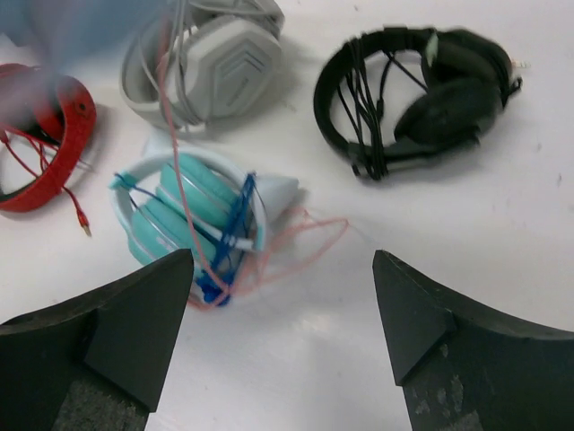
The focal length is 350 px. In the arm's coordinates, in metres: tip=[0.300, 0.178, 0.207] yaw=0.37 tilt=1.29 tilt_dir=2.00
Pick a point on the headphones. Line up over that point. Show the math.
Headphones: at (467, 71)
Going straight down, the gripper lands at: (332, 317)
Offset right in the picture ≈ 0.134 m
Offset up in the picture ≈ 0.197 m
Picture right, in the arm's axes = (cos(yaw), sin(yaw)) = (cos(0.37), sin(0.37)) = (0.932, 0.362)
Picture up, in the arm's axes = (-sin(yaw), cos(yaw)) = (-0.362, 0.932)
Move = offset right * picture right + offset up * picture up = 0.134 * (0.932, 0.362) + 0.197 * (-0.362, 0.932) = (0.054, 0.232) m
Target = tip + move = (0.300, 0.178) + (0.054, 0.232) = (0.354, 0.410) m
Length of the move = sqrt(0.054^2 + 0.232^2) = 0.238 m
Already lined up (within 0.02 m)? 0.238 >= 0.02, so no
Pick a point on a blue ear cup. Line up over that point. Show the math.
Blue ear cup: at (210, 197)
Going straight down, the gripper lands at: (332, 317)
Offset right in the picture ≈ -0.098 m
Offset up in the picture ≈ 0.096 m
Picture right, in the arm's axes = (cos(yaw), sin(yaw)) = (cos(0.37), sin(0.37)) = (0.932, 0.362)
Picture up, in the arm's axes = (-sin(yaw), cos(yaw)) = (-0.362, 0.932)
Move = offset right * picture right + offset up * picture up = -0.098 * (0.932, 0.362) + 0.096 * (-0.362, 0.932) = (-0.126, 0.054) m
Target = tip + move = (0.300, 0.178) + (-0.126, 0.054) = (0.174, 0.232) m
Length of the move = sqrt((-0.126)^2 + 0.054^2) = 0.137 m
Already lined up (within 0.02 m)? 0.137 >= 0.02, so no
